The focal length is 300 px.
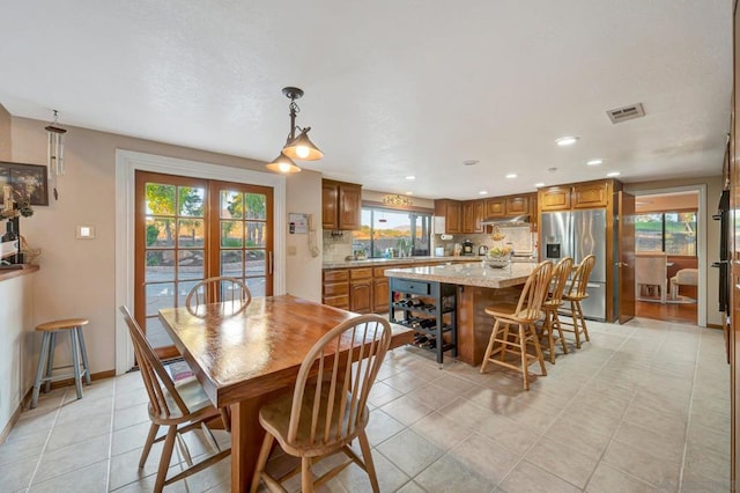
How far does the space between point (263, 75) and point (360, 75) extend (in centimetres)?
58

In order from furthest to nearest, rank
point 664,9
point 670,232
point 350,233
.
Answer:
point 670,232, point 350,233, point 664,9

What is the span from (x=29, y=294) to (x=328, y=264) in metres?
2.96

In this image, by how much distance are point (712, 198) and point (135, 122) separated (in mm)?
7112

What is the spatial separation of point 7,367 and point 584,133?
15.5 ft

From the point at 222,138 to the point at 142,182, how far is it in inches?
36.2

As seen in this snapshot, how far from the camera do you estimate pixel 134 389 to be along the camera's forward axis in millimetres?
2514

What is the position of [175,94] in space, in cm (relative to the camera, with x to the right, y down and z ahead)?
(-131, -102, 202)

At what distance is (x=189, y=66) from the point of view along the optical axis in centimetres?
170

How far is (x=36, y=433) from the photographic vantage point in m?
1.91

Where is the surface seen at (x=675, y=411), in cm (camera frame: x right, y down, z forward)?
(219, 118, 214)

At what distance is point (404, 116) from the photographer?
238 centimetres

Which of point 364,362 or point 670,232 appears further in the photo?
point 670,232

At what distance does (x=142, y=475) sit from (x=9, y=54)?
235 cm

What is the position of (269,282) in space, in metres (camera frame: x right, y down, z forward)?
(-1.25, 0.45, 3.74)

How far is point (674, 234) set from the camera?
6758 mm

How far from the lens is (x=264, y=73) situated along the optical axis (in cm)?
177

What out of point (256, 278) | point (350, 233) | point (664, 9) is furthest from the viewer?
point (350, 233)

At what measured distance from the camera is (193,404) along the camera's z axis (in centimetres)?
150

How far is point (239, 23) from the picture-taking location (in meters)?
1.38

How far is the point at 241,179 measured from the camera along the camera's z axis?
3.48m

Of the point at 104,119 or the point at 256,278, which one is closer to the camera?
the point at 104,119
